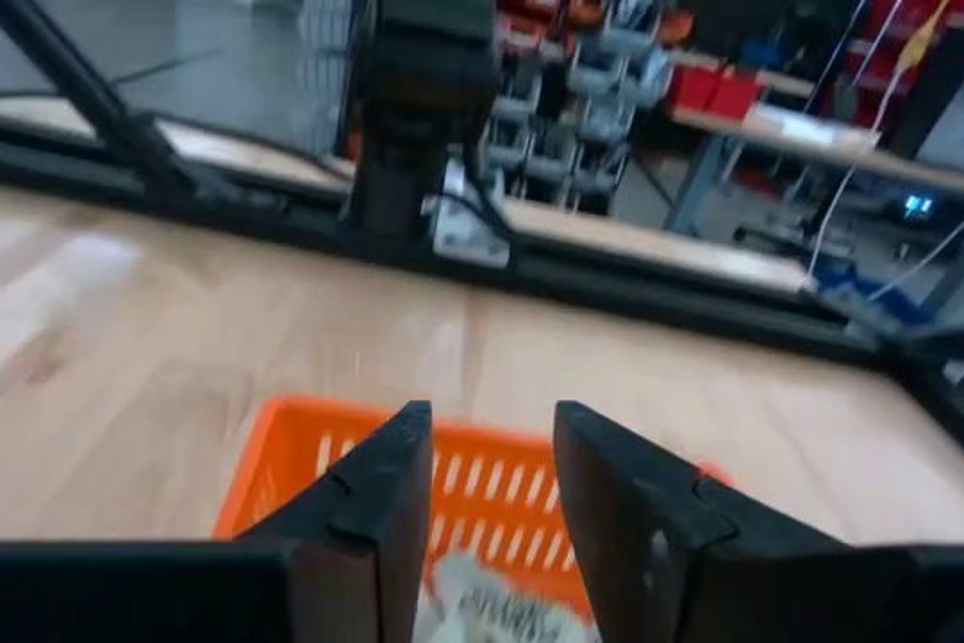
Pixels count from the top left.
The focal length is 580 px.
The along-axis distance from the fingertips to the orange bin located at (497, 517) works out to 64 mm.
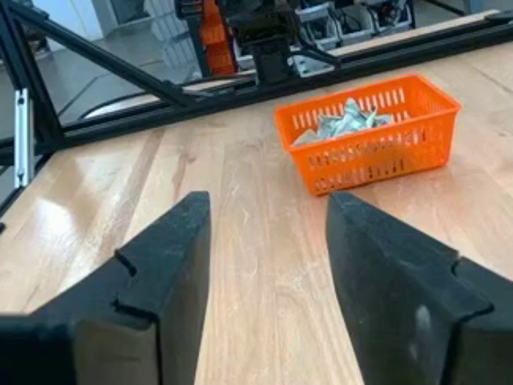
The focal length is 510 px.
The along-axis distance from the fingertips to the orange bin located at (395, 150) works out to 306 mm.
